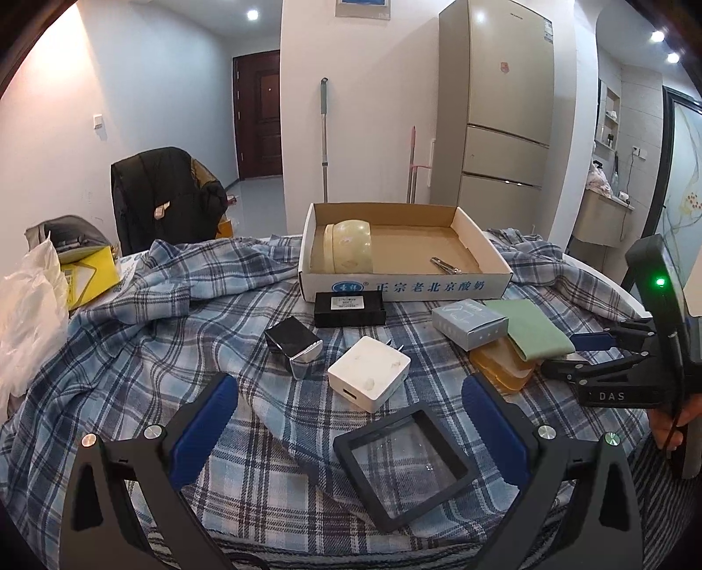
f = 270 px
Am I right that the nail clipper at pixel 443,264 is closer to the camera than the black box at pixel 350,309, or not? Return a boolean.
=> False
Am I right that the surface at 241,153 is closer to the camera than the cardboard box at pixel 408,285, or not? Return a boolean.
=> False
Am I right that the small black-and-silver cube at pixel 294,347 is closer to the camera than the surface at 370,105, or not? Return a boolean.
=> True
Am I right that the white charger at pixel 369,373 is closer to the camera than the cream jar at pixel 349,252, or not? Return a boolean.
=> True
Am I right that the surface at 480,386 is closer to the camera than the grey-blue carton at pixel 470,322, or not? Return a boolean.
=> True
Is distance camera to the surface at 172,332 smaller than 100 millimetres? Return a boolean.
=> False
